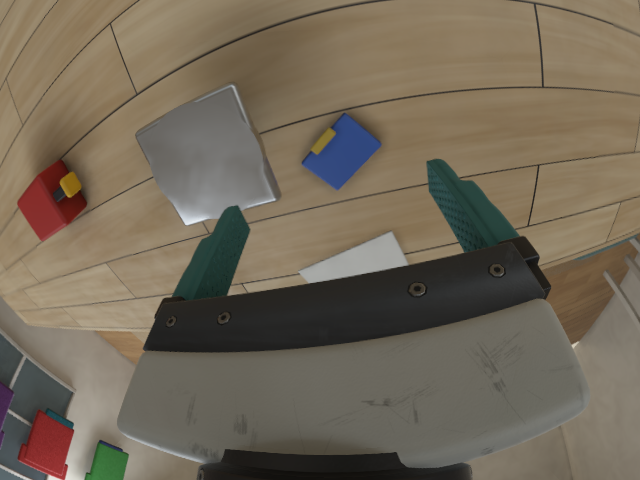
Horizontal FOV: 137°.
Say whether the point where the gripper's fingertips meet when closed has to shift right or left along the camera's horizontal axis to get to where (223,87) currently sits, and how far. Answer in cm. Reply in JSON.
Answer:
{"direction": "left", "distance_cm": 7.8}

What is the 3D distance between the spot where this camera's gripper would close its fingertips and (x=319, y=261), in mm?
214

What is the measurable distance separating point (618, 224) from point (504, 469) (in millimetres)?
4900

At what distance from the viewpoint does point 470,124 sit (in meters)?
0.234

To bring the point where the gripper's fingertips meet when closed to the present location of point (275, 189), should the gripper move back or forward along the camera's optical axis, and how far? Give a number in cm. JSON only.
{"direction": "forward", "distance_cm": 7.1}

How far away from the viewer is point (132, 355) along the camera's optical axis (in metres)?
2.605

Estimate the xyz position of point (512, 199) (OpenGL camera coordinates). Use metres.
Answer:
(0.252, 0.053, -0.285)

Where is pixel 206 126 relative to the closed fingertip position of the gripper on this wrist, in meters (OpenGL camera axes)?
(-0.096, 0.064, -0.034)

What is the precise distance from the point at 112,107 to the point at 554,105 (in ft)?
1.709

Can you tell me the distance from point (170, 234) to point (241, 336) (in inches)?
13.30

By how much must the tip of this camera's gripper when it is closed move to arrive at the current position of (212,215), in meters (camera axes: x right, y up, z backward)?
(-0.108, -0.002, -0.087)

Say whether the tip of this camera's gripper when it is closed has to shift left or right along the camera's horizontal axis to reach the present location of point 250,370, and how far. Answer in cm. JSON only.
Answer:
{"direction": "left", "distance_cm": 2.2}

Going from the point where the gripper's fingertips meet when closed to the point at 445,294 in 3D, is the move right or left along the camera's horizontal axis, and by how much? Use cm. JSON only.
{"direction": "right", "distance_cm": 2.1}

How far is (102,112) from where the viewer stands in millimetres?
223

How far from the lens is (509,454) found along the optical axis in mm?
2576

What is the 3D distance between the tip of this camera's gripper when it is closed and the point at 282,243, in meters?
0.201

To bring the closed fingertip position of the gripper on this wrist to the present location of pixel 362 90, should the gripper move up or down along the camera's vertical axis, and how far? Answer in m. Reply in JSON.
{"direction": "up", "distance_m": 0.116}

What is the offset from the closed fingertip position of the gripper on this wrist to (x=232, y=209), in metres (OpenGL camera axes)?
(-0.058, -0.007, -0.001)

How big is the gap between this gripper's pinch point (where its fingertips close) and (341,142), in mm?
122

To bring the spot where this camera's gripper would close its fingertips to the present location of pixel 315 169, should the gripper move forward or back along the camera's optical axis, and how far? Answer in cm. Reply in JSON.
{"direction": "forward", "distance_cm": 11.8}
